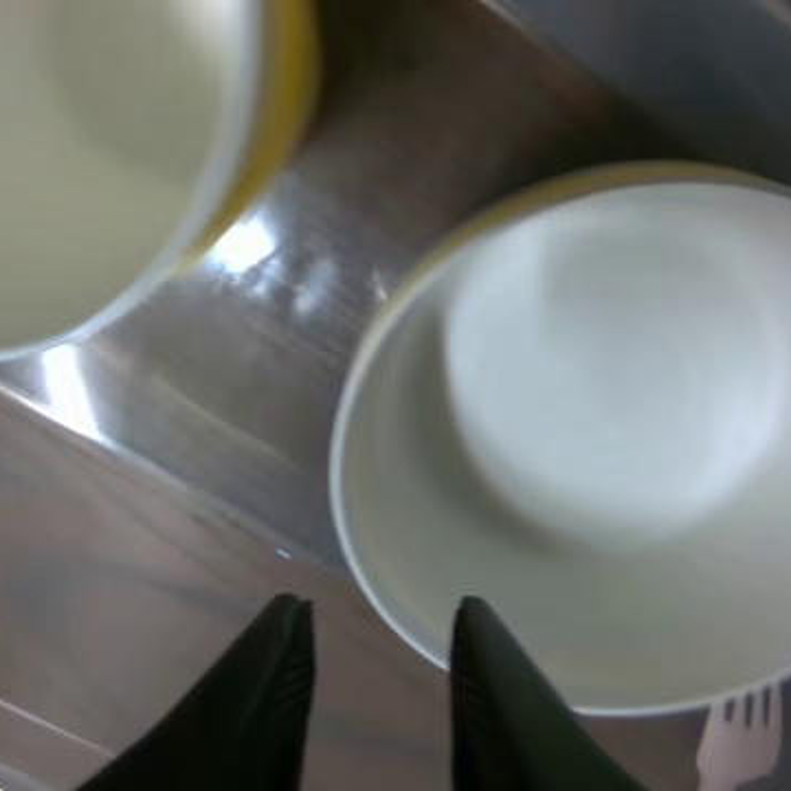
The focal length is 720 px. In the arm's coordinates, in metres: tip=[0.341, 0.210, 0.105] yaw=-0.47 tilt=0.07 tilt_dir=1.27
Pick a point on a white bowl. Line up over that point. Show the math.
White bowl: pixel (684, 486)
Spot straight below the gripper: (380, 384)
Gap right in the picture ≈ 0.090 m
Gap up in the picture ≈ -0.034 m
Picture right, in the arm's axes = (cos(yaw), sin(yaw)) = (cos(-0.47), sin(-0.47)) = (0.892, -0.453)
Picture up, in the arm's axes = (-sin(yaw), cos(yaw)) = (0.453, 0.892)
Move = gap right * picture right + gap up * picture up = 0.090 * (0.892, -0.453) + (-0.034) * (0.453, 0.892) = (0.065, -0.071) m
New position = tip + move = (0.341, 0.210) + (0.065, -0.071) = (0.406, 0.139) m
Length of the move = sqrt(0.065^2 + (-0.071)^2) = 0.096 m
Lined up before moving (within 0.02 m)? 0.096 >= 0.02, so no
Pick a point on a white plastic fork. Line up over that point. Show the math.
White plastic fork: pixel (739, 754)
Spot straight below the gripper: (380, 384)
Gap right in the picture ≈ 0.131 m
Gap up in the picture ≈ -0.145 m
Picture right, in the arm's axes = (cos(yaw), sin(yaw)) = (cos(-0.47), sin(-0.47)) = (0.892, -0.453)
Picture up, in the arm's axes = (-sin(yaw), cos(yaw)) = (0.453, 0.892)
Move = gap right * picture right + gap up * picture up = 0.131 * (0.892, -0.453) + (-0.145) * (0.453, 0.892) = (0.051, -0.189) m
New position = tip + move = (0.341, 0.210) + (0.051, -0.189) = (0.392, 0.021) m
Length of the move = sqrt(0.051^2 + (-0.189)^2) = 0.196 m
Lined up before moving (within 0.02 m)? 0.196 >= 0.02, so no
